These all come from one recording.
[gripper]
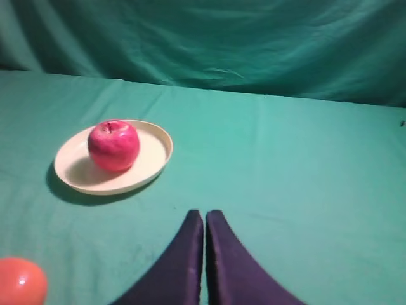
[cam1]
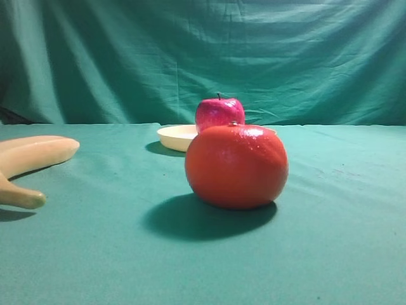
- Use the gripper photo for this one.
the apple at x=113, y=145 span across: 0.077 meters.
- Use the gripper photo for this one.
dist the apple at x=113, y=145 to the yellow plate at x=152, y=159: 0.083 meters.
